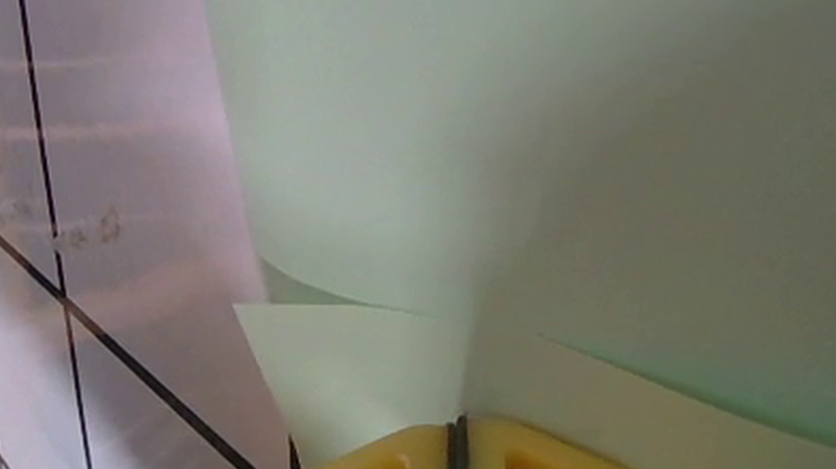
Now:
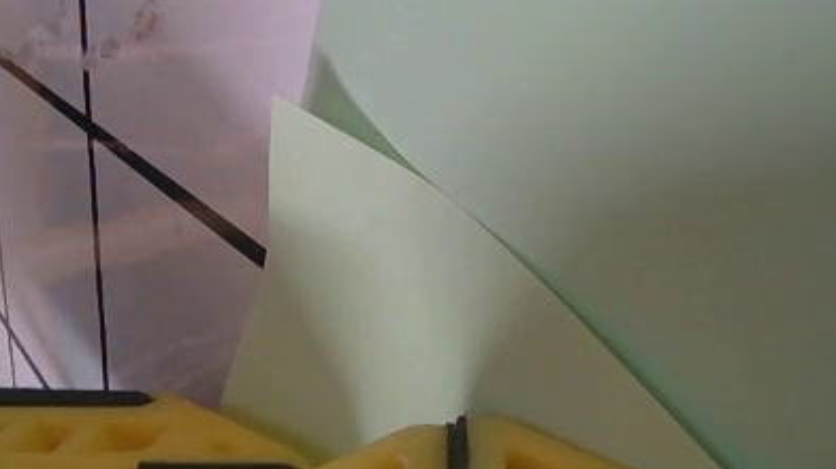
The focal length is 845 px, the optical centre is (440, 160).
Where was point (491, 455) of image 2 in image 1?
on the gripper
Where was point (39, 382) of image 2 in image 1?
out of view
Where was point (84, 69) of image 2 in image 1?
[55, 250]
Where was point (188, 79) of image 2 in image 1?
[153, 288]
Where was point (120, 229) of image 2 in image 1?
[101, 396]
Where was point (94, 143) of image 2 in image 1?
[71, 317]
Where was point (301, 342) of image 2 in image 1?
out of view
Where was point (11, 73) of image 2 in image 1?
out of view
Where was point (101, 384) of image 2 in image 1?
out of view
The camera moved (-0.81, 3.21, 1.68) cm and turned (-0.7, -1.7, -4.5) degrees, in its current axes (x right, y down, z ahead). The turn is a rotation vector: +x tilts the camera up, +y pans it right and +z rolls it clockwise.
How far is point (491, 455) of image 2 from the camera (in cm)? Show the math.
Match in image 1: it moves with the camera, so can't triangulate
Depth ≈ 8.1 cm
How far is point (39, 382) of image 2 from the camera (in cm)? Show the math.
Match in image 1: out of view, so can't triangulate
Depth ≈ 27.0 cm
